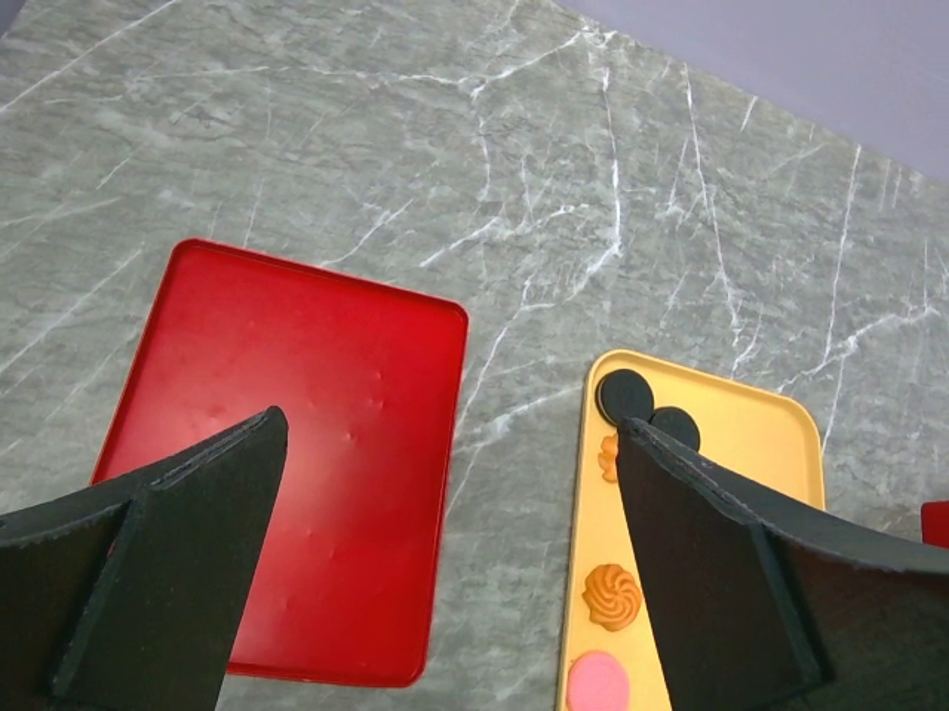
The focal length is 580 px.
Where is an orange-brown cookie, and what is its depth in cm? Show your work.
Pixel: (611, 596)
Edges: (596, 567), (626, 625)
Apparent span = √((626 − 596)² + (625 − 567)²) = 65 px
Actual span ≈ 4.1 cm
Distance from the camera = focal length × actual span ÷ apparent span = 580 × 4.1 ÷ 65 = 36.6 cm
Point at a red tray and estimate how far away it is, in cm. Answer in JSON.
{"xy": [248, 332], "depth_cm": 37.3}
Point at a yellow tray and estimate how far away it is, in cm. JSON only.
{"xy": [756, 430], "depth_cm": 47.8}
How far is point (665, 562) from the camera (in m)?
0.112
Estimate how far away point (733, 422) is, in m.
0.473
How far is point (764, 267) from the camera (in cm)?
54.8
